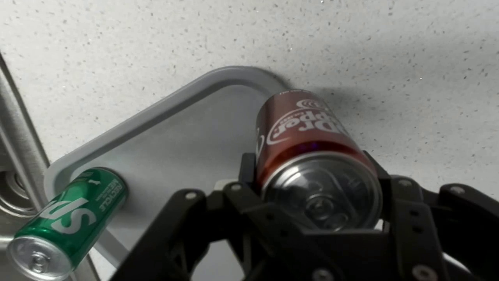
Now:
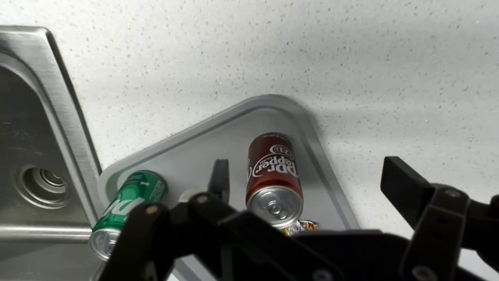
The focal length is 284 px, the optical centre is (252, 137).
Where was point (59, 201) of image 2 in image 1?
[31, 209]
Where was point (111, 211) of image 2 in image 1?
[40, 214]
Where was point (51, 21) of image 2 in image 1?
out of view
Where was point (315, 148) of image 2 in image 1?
hidden
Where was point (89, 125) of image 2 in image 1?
[29, 112]
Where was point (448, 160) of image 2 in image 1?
[477, 151]
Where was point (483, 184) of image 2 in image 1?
out of view
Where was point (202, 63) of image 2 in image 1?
[153, 28]
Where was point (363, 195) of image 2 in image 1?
hidden
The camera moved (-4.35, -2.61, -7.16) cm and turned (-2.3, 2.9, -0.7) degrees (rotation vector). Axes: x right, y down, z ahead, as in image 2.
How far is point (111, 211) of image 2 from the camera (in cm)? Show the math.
Same point in image 1: (40, 214)
Lens distortion: small
Without the rotation = (40, 214) rotated by (2.3, -2.9, 0.7) degrees = (18, 202)
Parallax in x = 18 − 111 = -93 px
Pixels from centre = 18 − 252 = -234 px
Depth = (focal length × move right − pixels from centre × move ahead) / parallax = (284 × (-4.35) − (-234) × (-7.16)) / (-93) = (-1235.4 − 1675.44) / (-93) = -2910.84 / (-93) = 31.3 cm
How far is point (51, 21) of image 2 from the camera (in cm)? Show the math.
Same point in image 1: out of view, so can't triangulate
Estimated depth ≈ 29.8 cm
